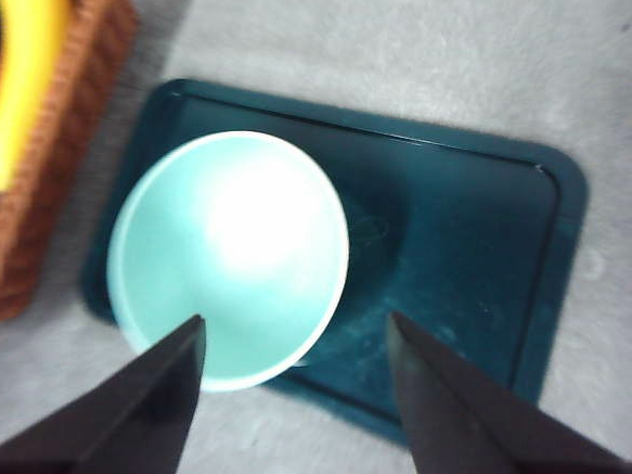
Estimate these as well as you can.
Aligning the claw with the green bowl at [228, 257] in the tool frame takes 4.0 centimetres to the left and 5.9 centimetres down.
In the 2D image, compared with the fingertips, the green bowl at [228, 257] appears higher.
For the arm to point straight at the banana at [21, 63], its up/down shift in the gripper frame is 4.8 centimetres up.
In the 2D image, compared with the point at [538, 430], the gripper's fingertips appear higher.
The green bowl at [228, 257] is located 17.4 centimetres from the end effector's fingertips.
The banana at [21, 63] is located 26.9 centimetres from the end effector's fingertips.
